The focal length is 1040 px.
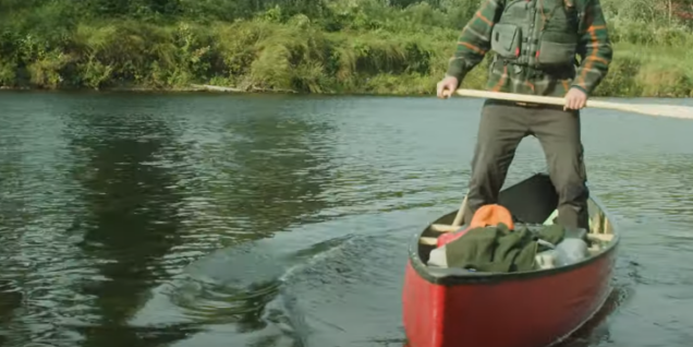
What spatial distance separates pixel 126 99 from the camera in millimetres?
30431

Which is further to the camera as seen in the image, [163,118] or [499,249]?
[163,118]

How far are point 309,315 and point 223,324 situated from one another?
536 mm

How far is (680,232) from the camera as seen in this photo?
31.3ft

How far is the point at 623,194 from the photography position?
1225 centimetres

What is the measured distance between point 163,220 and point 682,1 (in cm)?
5657

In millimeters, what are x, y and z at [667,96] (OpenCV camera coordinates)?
(12640, -3012, 40153)

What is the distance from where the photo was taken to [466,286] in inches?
181

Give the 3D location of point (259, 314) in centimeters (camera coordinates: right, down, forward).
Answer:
(-52, 85, 642)

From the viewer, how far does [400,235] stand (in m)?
9.21

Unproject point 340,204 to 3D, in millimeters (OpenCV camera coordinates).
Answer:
(-59, 324, 10999)

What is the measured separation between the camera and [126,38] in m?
36.1

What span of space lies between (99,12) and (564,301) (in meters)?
35.6

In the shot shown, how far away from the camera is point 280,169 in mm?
14189

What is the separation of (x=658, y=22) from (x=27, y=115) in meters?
44.4

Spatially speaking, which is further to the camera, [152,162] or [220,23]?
[220,23]

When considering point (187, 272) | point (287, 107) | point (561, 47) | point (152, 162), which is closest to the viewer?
point (561, 47)

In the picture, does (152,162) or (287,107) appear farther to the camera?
(287,107)

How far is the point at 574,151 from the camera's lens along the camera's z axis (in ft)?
20.8

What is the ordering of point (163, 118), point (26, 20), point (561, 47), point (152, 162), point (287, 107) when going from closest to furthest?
point (561, 47)
point (152, 162)
point (163, 118)
point (287, 107)
point (26, 20)

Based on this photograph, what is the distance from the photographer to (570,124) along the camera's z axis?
6277mm

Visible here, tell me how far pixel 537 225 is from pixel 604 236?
0.68 metres

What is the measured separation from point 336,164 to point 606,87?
88.2 feet
